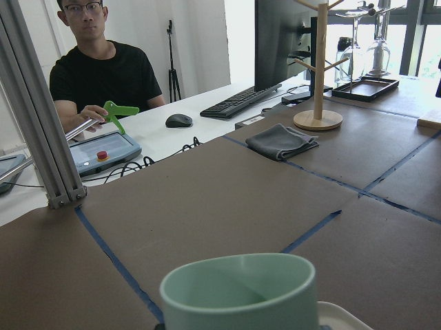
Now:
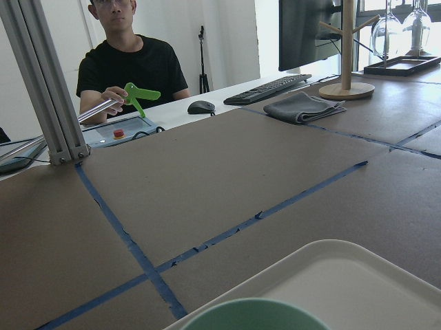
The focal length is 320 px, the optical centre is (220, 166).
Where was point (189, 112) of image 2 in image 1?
[167, 125]
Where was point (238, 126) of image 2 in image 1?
[223, 161]
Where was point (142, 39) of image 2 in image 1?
[115, 45]
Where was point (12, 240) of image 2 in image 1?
[36, 301]
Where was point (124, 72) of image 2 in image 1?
[96, 79]
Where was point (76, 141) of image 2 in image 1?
[73, 184]
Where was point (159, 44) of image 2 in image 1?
[132, 50]
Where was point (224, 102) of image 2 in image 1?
[201, 114]
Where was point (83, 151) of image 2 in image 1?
[81, 193]
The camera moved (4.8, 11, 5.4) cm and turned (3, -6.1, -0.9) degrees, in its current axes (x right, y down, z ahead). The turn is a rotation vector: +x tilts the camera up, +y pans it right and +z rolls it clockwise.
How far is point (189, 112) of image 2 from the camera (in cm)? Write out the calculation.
Same point in image 1: (167, 125)
Lens distortion: small
Corrected for the turn = (167, 125) rotated by (-3, 6.1, 0.9) degrees = (202, 142)
Parallax in y = 142 - 112 = 30 px
Pixels from centre = 142 - 166 = -24 px
Depth = (focal length × move down - pixels from centre × move ahead) / parallax = (320 × 11 - (-24) × 5.4) / 30 = (3520 - (-129.6)) / 30 = 3649.6 / 30 = 121.7 cm
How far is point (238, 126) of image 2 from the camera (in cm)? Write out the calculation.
Same point in image 1: (223, 161)
Lens distortion: small
Corrected for the turn = (223, 161) rotated by (-3, 6.1, 0.9) degrees = (257, 178)
Parallax in y = 178 - 126 = 52 px
Pixels from centre = 178 - 166 = 12 px
Depth = (focal length × move down - pixels from centre × move ahead) / parallax = (320 × 11 - 12 × 5.4) / 52 = (3520 - 64.8) / 52 = 3455.2 / 52 = 66.4 cm
